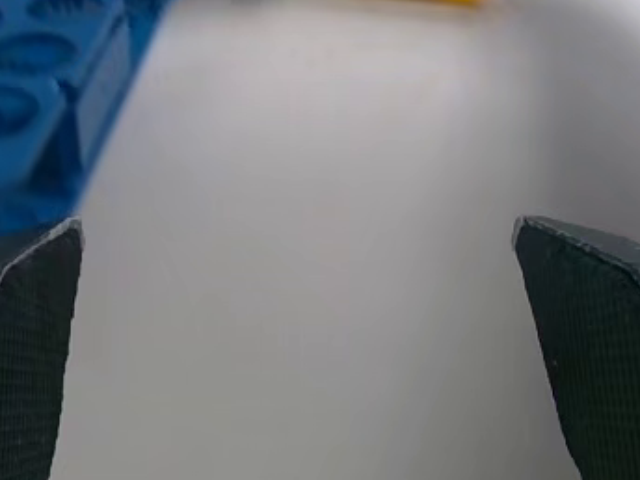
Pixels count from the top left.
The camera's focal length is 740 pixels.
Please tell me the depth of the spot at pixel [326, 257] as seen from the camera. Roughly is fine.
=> I'd estimate 23 cm.
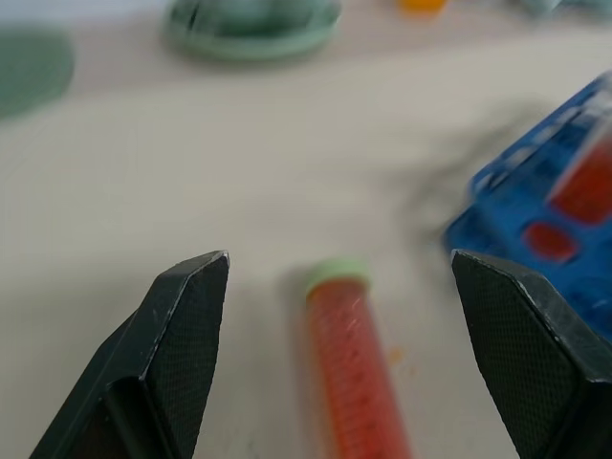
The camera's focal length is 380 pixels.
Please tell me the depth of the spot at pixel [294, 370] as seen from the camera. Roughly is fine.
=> I'd estimate 18 cm.
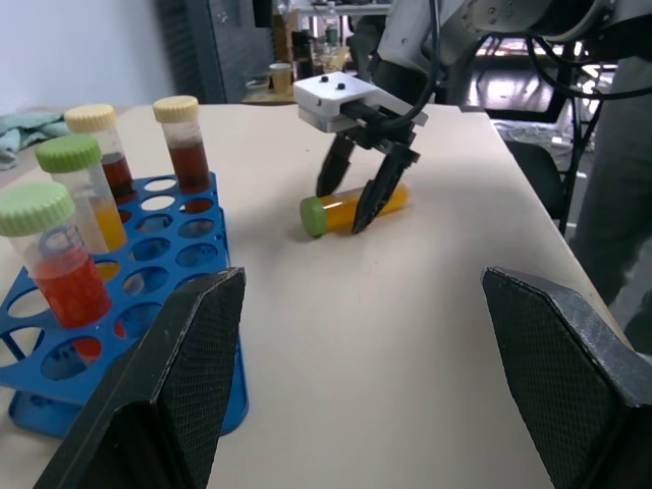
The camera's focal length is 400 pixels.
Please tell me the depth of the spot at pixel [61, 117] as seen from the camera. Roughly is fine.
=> I'd estimate 61 cm.
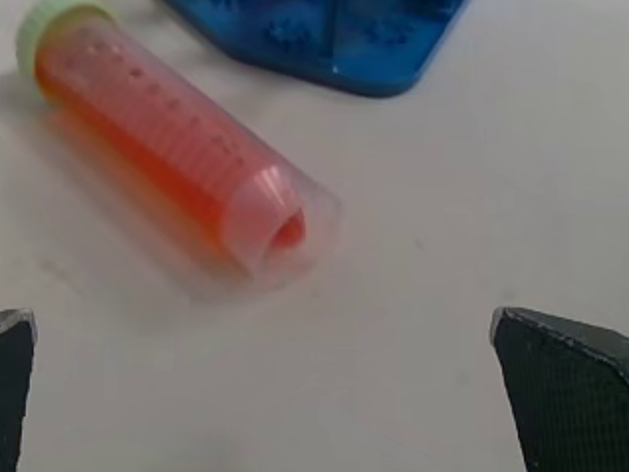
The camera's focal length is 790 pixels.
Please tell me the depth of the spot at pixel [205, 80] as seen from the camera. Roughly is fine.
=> I'd estimate 26 cm.
